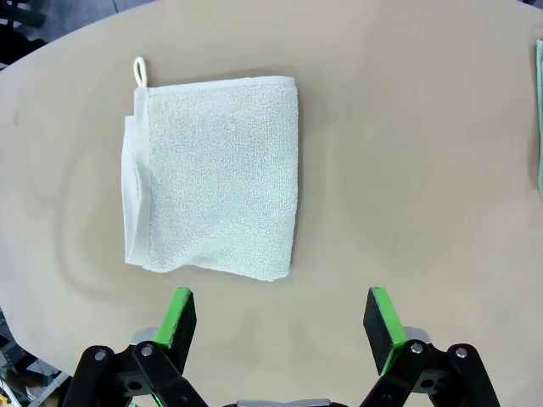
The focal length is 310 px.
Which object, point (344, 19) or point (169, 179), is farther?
point (169, 179)

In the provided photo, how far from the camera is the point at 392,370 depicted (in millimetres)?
80

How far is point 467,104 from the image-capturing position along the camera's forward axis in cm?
22.9

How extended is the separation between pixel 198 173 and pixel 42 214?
288mm

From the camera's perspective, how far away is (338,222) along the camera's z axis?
28.3 centimetres

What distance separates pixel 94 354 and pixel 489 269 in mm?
335

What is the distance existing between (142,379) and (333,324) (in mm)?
261

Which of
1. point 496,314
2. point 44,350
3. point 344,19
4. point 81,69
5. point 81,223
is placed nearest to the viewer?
point 344,19

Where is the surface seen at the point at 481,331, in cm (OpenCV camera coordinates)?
(24.0, 14.1, 27.7)

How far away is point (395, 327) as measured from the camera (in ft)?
0.329

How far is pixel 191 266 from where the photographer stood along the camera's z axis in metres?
0.332

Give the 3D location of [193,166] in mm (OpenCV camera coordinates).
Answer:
(-79, -43, 300)

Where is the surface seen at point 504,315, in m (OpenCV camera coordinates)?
(0.265, 0.122, 0.266)

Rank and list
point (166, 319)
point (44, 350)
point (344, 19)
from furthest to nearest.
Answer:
point (44, 350) → point (344, 19) → point (166, 319)

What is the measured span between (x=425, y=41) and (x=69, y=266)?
1.733ft

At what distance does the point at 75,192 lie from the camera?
34.6 cm

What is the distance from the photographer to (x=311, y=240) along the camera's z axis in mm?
294

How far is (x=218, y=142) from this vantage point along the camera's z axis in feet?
0.943

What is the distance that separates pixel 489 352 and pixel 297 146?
33.7 cm

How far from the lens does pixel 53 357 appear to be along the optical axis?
486mm

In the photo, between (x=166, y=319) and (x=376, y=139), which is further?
(x=376, y=139)
